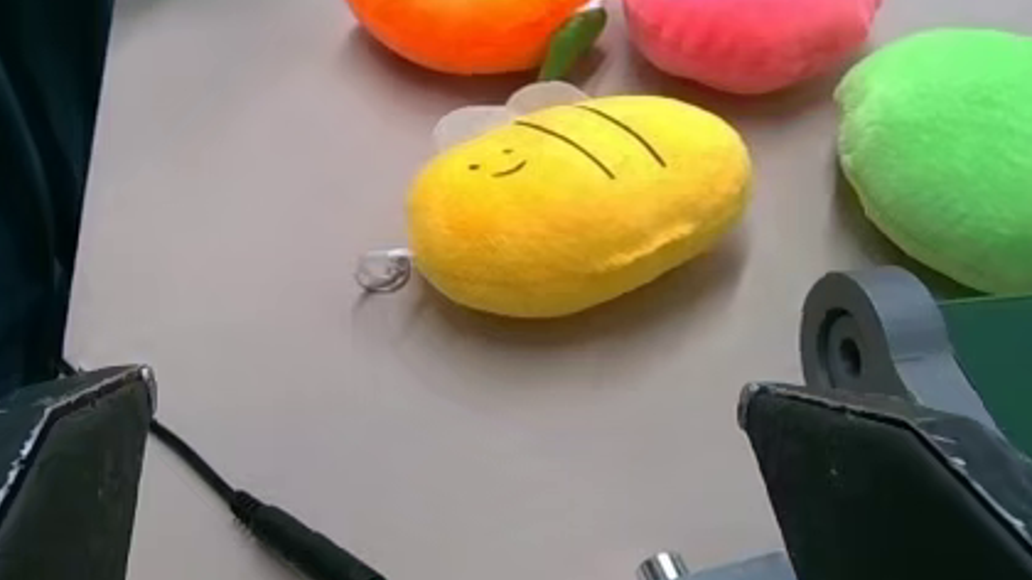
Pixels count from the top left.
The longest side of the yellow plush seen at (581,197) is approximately 4.0 in.
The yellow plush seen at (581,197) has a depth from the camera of 10.4 in.
